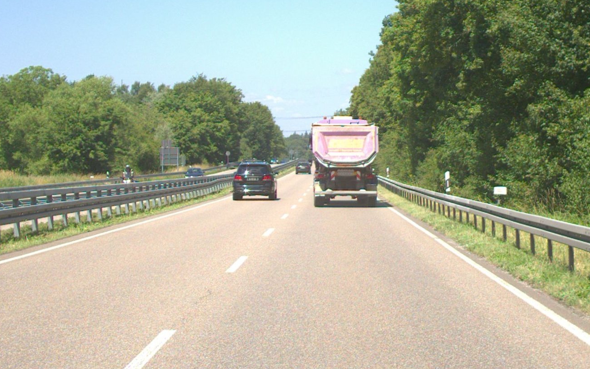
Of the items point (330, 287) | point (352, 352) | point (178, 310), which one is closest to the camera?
point (352, 352)

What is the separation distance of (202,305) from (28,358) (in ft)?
15.6

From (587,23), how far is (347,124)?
2225cm

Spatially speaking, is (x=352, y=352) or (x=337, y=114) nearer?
(x=352, y=352)

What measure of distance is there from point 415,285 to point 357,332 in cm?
571

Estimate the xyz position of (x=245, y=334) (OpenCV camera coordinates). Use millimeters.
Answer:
(-440, 1333, 13845)

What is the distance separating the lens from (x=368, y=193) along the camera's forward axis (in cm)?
5859

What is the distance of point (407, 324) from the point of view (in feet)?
48.8

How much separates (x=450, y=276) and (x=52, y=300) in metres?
6.50

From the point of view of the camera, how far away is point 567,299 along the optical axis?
17793 millimetres

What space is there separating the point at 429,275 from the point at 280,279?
225cm

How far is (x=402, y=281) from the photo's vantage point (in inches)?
797

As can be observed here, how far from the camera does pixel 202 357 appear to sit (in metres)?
12.2

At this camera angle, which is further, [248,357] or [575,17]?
[575,17]

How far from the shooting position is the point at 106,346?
1297 cm

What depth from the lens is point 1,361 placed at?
1188cm

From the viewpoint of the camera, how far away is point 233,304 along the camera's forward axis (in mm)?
16843

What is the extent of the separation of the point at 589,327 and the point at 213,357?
13.9ft

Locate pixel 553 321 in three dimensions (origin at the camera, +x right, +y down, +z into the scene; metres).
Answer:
(2.56, 1.35, 15.27)

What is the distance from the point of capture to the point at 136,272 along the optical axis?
21647 mm

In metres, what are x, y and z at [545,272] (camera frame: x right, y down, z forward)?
(3.39, 1.17, 20.81)

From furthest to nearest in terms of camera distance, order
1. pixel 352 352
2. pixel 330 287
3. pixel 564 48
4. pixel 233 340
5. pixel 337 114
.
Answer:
pixel 337 114 > pixel 564 48 > pixel 330 287 > pixel 233 340 > pixel 352 352

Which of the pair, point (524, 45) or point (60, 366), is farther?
point (524, 45)
